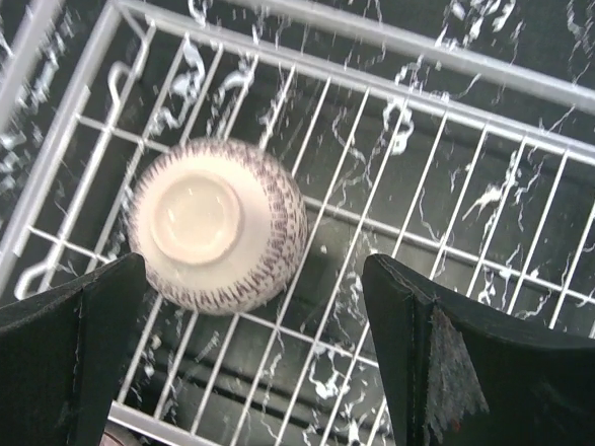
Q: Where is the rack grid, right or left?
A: left
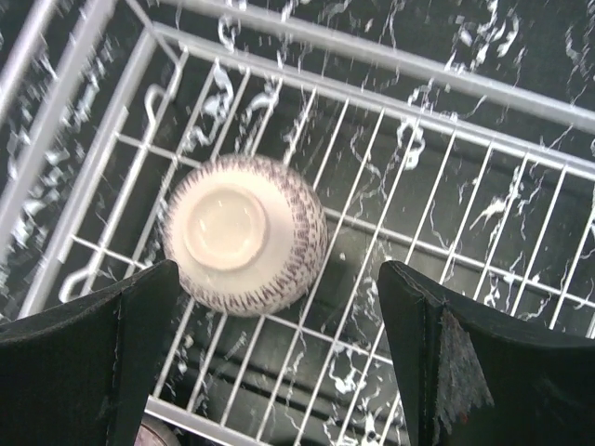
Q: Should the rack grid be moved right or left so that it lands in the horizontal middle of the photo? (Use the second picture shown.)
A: right
